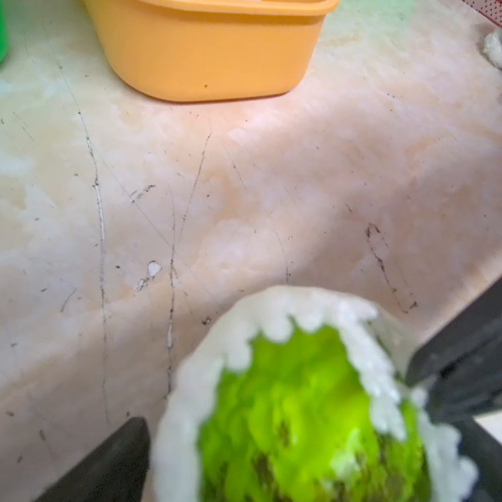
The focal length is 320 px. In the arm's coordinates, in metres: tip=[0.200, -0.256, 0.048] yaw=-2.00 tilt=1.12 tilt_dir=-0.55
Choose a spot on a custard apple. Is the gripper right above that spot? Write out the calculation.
Custard apple: pixel (310, 440)
Where the gripper would land: (297, 434)
Gap right in the picture ≈ -0.006 m, after correcting for the viewing angle (in raw pixels, the point is right of the landing spot)
Gap up in the picture ≈ -0.006 m
Picture right, in the arm's axes = (cos(yaw), sin(yaw)) = (cos(-2.00), sin(-2.00)) = (-0.416, -0.909)
Picture up, in the arm's axes = (-sin(yaw), cos(yaw)) = (0.909, -0.416)
Move = gap right × picture right + gap up × picture up = -0.006 × (-0.416, -0.909) + (-0.006) × (0.909, -0.416) = (-0.003, 0.008) m
Target = tip + move = (0.200, -0.256) + (-0.003, 0.008) = (0.197, -0.248) m
Length of the move = √((-0.003)² + 0.008²) = 0.009 m
Lined up (within 0.02 m)? 0.009 < 0.02, so yes
